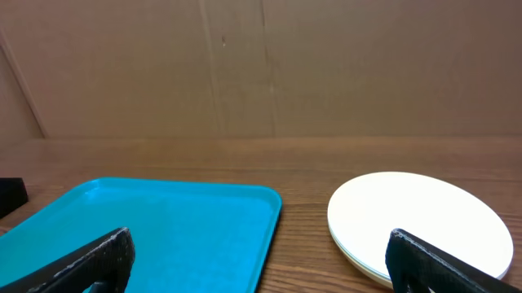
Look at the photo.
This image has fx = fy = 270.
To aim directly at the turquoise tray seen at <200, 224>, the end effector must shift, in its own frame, down.
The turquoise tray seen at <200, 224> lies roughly 315 mm from the fingertips.
